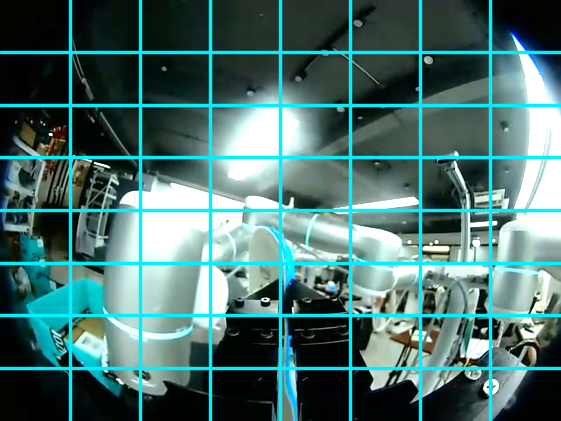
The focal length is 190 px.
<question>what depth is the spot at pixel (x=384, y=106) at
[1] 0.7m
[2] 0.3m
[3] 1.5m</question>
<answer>3</answer>
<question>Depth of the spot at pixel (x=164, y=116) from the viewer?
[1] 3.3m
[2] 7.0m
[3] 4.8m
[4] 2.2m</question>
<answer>4</answer>
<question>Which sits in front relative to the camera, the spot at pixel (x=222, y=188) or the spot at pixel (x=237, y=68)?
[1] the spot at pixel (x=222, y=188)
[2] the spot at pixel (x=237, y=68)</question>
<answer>2</answer>
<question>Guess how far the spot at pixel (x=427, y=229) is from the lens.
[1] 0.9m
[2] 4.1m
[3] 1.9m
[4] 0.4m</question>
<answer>2</answer>
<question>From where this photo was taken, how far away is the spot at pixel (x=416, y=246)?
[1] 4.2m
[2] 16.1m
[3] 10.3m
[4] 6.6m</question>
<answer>1</answer>
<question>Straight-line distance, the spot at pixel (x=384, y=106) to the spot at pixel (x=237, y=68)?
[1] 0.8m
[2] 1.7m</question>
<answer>2</answer>
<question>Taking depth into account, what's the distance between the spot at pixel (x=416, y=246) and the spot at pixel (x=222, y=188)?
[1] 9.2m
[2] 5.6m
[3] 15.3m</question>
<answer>2</answer>
